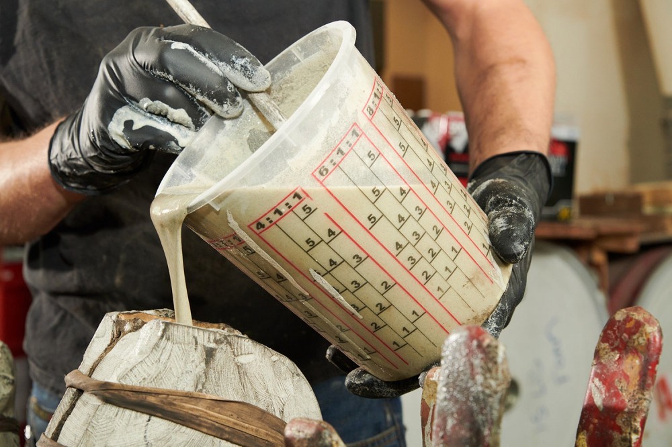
Measure the straight-line distance from the spot at (x=478, y=296) to the black nitrile glove at (x=508, y=240). (Unit: millimetres) Answer in JSON.
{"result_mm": 42}
Give me the depth of the black nitrile glove at (x=508, y=240). (Unit: millimetres) Answer in JSON.
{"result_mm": 630}
Determine whether the plastic measuring pitcher at (x=344, y=210) is positioned at a distance of less than 1100mm from the camera. Answer in JSON.
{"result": true}
